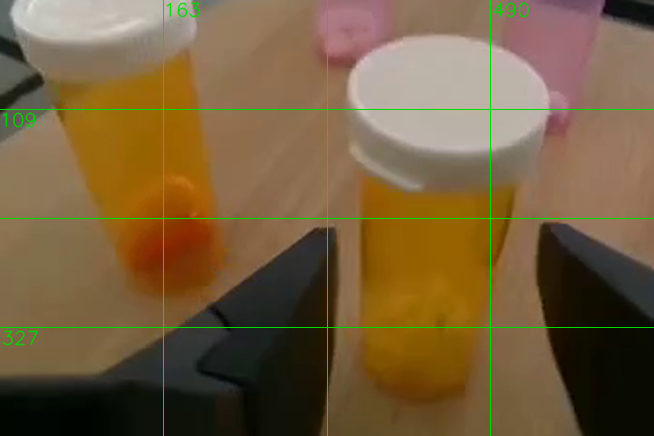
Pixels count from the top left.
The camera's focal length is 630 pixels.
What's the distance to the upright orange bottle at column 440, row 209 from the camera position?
Around 7.9 centimeters.
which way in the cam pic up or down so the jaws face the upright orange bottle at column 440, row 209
Up.
